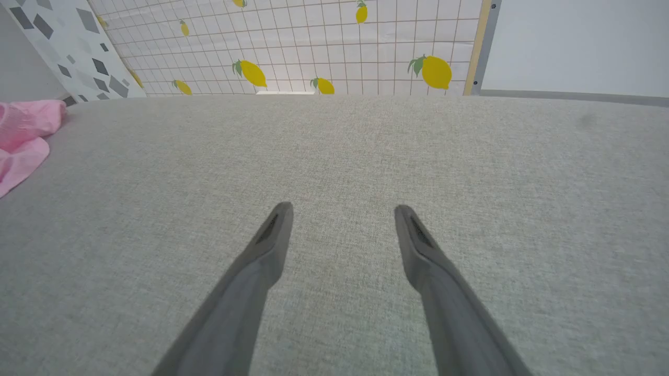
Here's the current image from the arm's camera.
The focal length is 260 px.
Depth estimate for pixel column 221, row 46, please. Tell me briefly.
Relative to the camera, pixel column 221, row 46 sits at a depth of 83.1 cm.

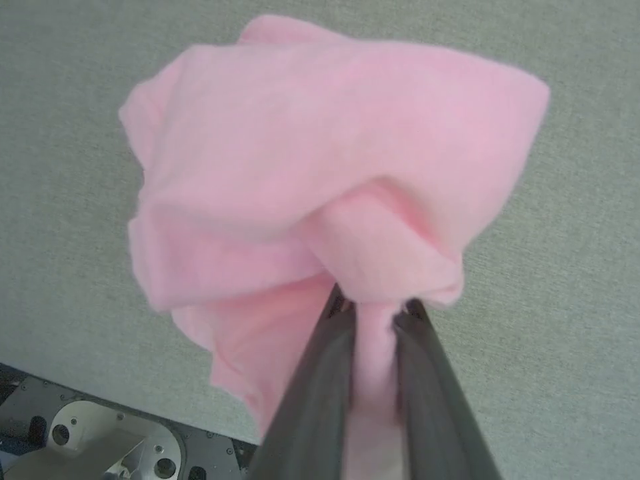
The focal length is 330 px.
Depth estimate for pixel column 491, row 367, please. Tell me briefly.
Relative to the camera, pixel column 491, row 367 sits at a depth of 18.4 cm.

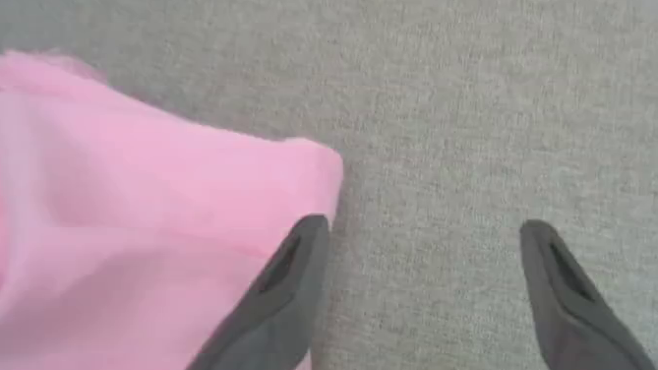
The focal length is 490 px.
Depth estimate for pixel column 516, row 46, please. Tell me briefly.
Relative to the camera, pixel column 516, row 46 sits at a depth of 19.0 cm.

